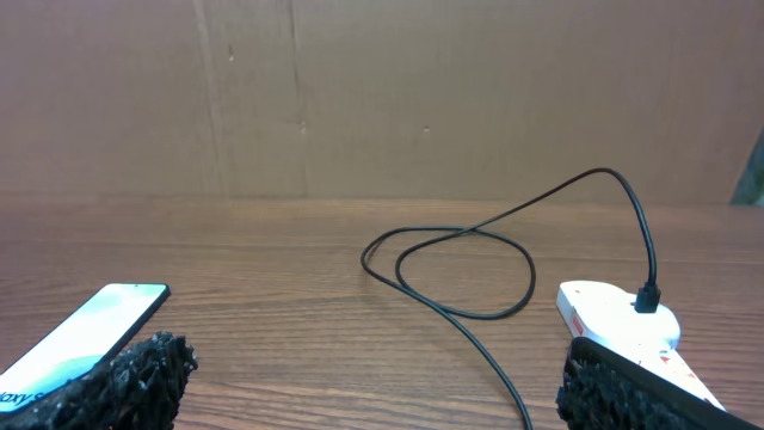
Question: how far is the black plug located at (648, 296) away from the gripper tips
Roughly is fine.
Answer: 288 millimetres.

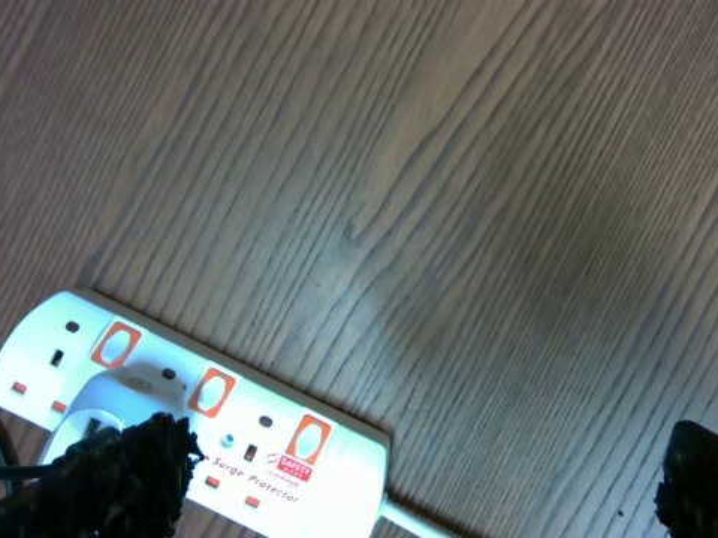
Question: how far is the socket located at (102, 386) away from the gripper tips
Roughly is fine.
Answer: 185 millimetres.

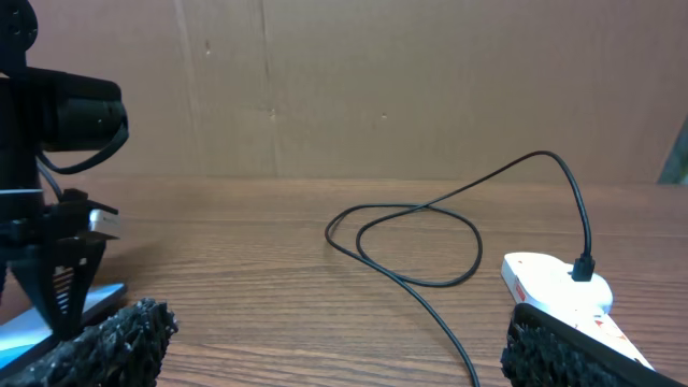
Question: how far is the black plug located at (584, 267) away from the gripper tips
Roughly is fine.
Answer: 287 millimetres.

